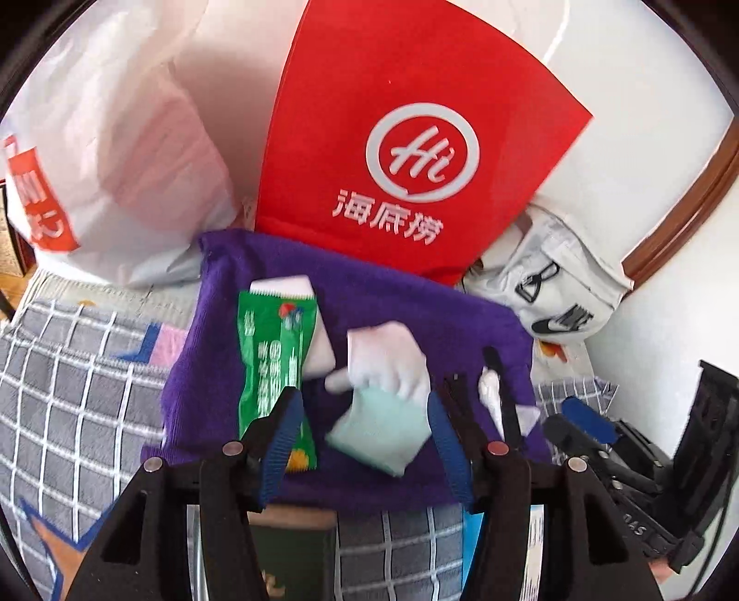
Measure the straight-line distance from the white round logo located at x=415, y=138 to the green printed snack sachet located at x=274, y=364. Spell it out.
Seven inches.
Measure the straight-line distance from the spot at pixel x=250, y=278 to the pale mint cuff located at x=385, y=397. Spell it out.
Six inches.
Measure the straight-line distance from the white folded packet located at x=319, y=323 to the purple plush towel located at x=415, y=304. Spell it out.
Five inches.
